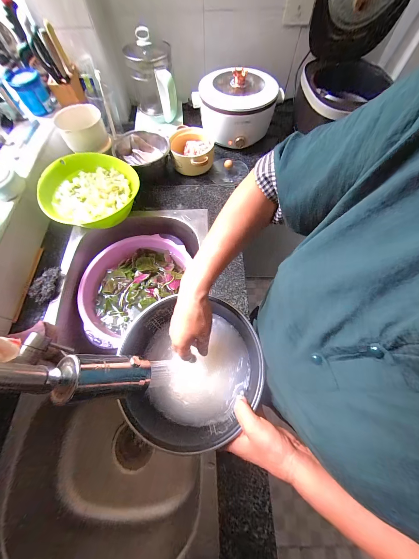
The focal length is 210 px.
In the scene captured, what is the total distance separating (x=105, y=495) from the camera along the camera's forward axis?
46.4 cm

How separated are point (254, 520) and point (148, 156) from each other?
93.4 cm

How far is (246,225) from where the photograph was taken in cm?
29.7

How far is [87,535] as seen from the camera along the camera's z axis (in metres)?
0.410

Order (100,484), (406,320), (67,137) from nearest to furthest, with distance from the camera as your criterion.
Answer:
1. (406,320)
2. (100,484)
3. (67,137)

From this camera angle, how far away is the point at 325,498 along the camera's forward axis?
0.235 metres

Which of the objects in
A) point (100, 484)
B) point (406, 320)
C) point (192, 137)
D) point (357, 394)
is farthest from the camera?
point (192, 137)

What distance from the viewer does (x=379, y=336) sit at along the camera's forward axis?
17.9 cm

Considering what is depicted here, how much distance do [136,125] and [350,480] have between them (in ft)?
3.421

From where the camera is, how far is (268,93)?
0.679 m

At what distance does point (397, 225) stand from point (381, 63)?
1.097 metres

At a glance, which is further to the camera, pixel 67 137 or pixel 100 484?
pixel 67 137

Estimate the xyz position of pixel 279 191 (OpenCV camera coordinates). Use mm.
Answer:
(91, -115, 268)

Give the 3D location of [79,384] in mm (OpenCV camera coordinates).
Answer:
(-133, 107, 210)

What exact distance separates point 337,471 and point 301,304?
0.159m

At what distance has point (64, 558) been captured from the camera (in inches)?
14.59

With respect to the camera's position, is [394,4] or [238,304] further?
[394,4]

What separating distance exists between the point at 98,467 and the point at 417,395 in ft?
2.153

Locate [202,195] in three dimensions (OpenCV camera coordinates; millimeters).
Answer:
(-24, -273, 671)

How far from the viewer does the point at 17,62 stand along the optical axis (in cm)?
66.2

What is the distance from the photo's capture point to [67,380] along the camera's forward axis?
0.205 metres

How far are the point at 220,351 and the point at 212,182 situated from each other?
0.544 metres

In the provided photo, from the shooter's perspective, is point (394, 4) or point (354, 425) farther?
point (394, 4)
